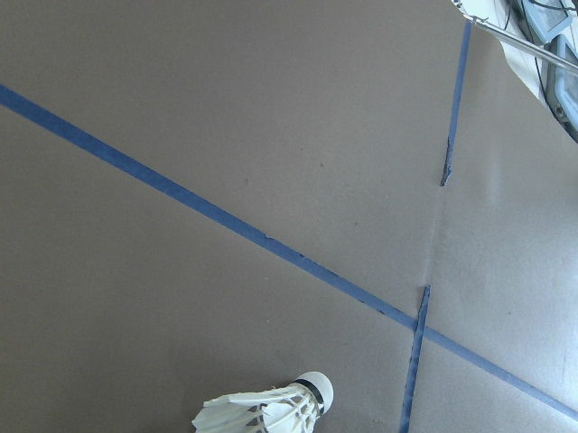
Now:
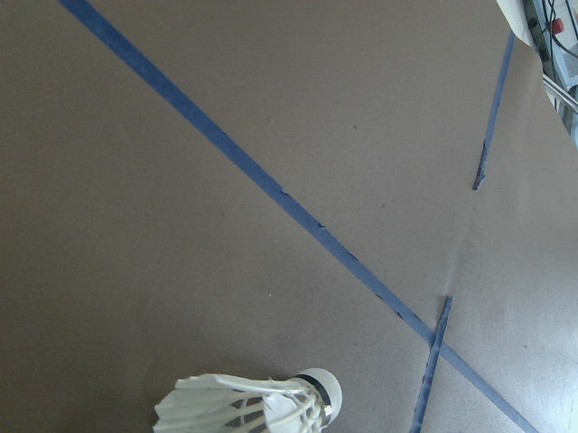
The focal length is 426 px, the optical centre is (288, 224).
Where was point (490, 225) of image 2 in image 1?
[462, 213]
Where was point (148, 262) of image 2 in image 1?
[171, 318]
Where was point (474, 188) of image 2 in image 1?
[442, 185]
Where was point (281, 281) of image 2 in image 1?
[275, 309]
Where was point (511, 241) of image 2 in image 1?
[486, 222]
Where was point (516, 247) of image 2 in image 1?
[491, 226]
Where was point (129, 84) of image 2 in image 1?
[133, 188]
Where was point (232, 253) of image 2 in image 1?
[232, 296]
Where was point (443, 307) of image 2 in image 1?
[423, 296]
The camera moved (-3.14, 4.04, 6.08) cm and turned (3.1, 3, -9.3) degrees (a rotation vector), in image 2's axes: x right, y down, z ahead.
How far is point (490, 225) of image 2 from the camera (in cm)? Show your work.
Match in image 1: (462, 213)
Lens distortion: small
With the camera's turn undone = (462, 213) rotated by (-3.1, -3, 9.3) degrees = (435, 262)
Shift in x = 435 − 490 = -55 px
Pixels from centre = 435 − 288 = 147 px
Depth = (focal length × move right − pixels from centre × move ahead) / shift = (426 × (-3.14) − 147 × 6.08) / (-55) = (-1337.64 − 893.76) / (-55) = -2231.4 / (-55) = 40.6 cm
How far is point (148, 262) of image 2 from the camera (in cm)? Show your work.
Match in image 1: (171, 318)
Lens distortion: small
With the camera's turn undone = (171, 318) rotated by (-3.1, -3, 9.3) degrees = (129, 321)
Shift in y = 321 − 262 = 59 px
Pixels from centre = 321 − 224 = 97 px
Depth = (focal length × move down − pixels from centre × move ahead) / shift = (426 × 4.04 − 97 × 6.08) / 59 = (1721.04 − 589.76) / 59 = 1131.28 / 59 = 19.2 cm
